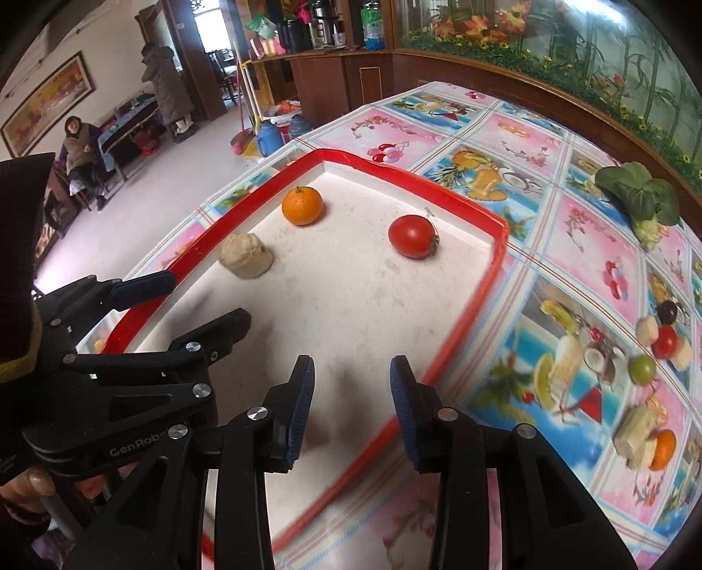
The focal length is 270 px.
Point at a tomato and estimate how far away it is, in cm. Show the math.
Location: (413, 234)
Edge pixels: (388, 236), (438, 236)
Size in pixels = 438 - 388 = 50 px
True size ≈ 3.5 cm
Distance = focal length · true size / size in pixels = 270 · 3.5 / 50 = 18.9 cm
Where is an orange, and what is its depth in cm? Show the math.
Location: (303, 204)
Edge pixels: (288, 220), (317, 191)
Size in pixels = √((317 - 288)² + (220 - 191)²) = 41 px
True size ≈ 3.4 cm
Distance = focal length · true size / size in pixels = 270 · 3.4 / 41 = 22.4 cm
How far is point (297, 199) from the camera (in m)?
0.21
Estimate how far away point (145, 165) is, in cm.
231.3
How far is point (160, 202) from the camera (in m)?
1.72
